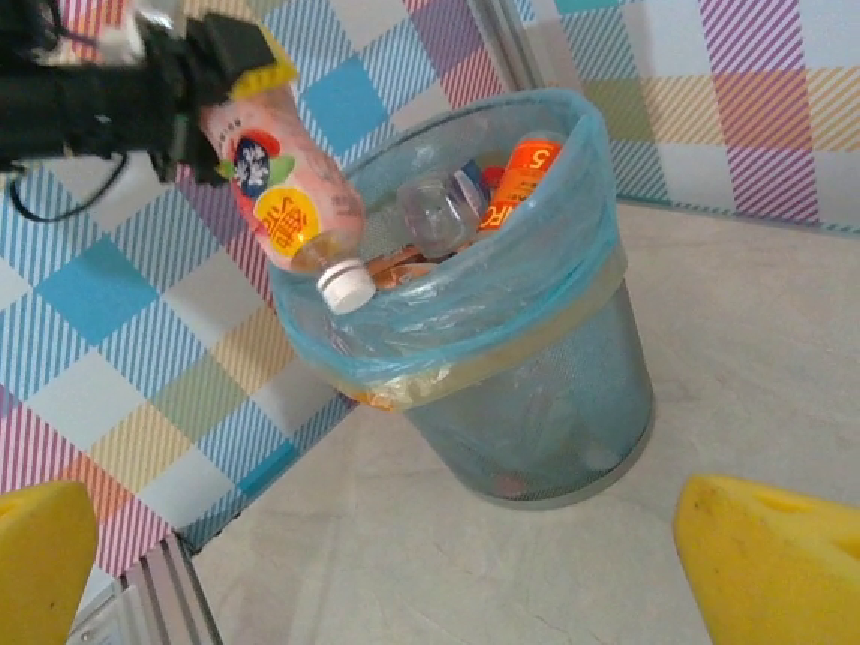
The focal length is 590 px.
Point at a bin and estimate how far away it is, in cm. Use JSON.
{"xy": [508, 356], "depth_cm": 38.6}
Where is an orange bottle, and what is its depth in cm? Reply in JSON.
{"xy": [535, 153], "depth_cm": 41.2}
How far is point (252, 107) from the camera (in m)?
0.370
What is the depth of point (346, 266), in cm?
34.9
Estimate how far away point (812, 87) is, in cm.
54.1
